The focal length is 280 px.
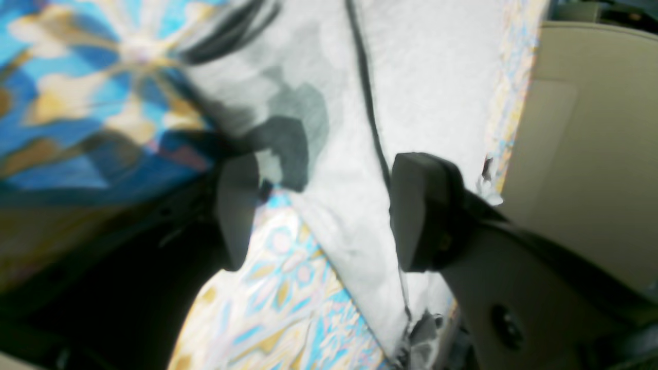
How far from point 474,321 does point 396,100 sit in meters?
0.17

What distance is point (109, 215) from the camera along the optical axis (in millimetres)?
89

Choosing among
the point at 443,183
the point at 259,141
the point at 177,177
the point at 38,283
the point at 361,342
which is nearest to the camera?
the point at 38,283

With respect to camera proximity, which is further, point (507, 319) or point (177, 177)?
point (177, 177)

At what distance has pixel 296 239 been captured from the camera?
16.7 cm

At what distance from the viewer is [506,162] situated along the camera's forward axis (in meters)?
0.80

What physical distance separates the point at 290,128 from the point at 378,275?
19.6 cm

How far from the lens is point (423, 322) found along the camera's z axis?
47.2 cm

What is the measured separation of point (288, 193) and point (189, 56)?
0.256ft

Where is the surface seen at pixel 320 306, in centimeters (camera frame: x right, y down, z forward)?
(-1.1, 9.1, 21.3)

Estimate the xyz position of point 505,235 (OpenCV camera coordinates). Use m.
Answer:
(0.039, 0.011, 0.063)

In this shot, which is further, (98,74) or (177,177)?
(177,177)

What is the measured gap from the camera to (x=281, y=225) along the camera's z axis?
0.504 ft

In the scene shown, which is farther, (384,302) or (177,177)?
(384,302)

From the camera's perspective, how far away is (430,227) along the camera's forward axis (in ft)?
0.26

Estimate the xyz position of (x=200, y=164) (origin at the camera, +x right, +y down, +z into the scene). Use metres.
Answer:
(-0.052, -0.009, 0.108)

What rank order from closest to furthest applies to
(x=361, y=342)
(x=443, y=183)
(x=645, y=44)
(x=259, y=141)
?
(x=443, y=183)
(x=259, y=141)
(x=361, y=342)
(x=645, y=44)

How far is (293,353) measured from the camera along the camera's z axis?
0.648 feet

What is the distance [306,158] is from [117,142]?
0.09m

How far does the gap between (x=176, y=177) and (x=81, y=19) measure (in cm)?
5.1

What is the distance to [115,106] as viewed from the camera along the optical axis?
0.08m

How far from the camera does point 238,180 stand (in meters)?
0.09

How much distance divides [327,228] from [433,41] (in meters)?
0.17
